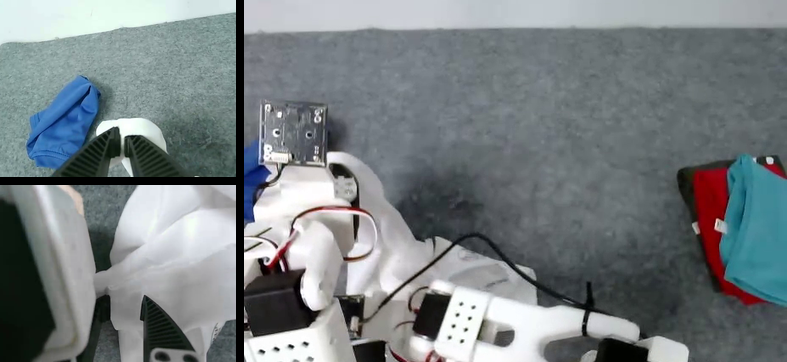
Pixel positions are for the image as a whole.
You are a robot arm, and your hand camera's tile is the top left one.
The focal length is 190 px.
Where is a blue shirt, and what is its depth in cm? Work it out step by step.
Position in the image: (62, 122)
Endpoints: (28, 157), (99, 91)
Size in the image = sqrt((99 - 28)^2 + (157 - 91)^2) = 97 px
Actual size: about 16.5 cm
Depth = focal length * actual size / size in the image = 190 * 16.5 / 97 = 32.3 cm
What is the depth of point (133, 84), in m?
0.391
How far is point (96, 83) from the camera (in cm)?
41.1
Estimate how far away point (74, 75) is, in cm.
43.4
